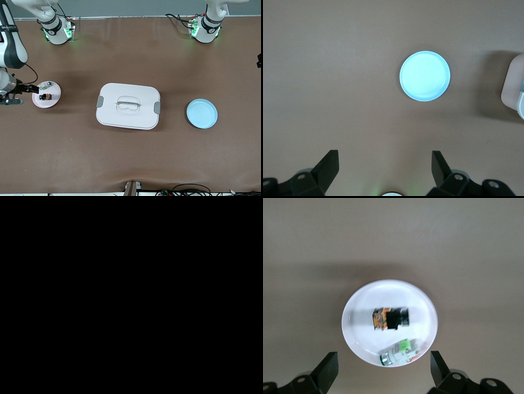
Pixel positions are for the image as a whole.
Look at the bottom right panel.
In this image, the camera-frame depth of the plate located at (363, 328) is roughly 319mm.
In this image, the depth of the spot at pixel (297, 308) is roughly 311mm.
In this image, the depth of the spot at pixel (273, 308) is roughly 311mm.
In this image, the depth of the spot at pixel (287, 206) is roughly 260mm.
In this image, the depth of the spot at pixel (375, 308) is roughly 308mm.
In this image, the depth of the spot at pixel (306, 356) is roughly 342mm.
